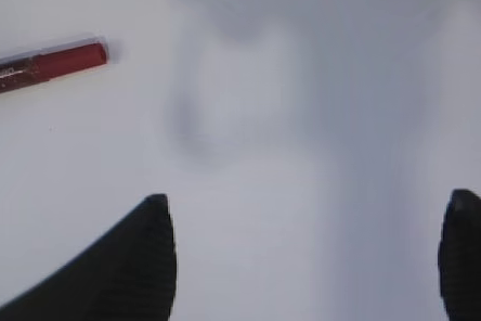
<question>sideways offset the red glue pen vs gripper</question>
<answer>The TCP must translate sideways to align with the red glue pen, by 5.2 in left.</answer>
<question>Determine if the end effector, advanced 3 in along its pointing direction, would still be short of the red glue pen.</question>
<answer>Yes.</answer>
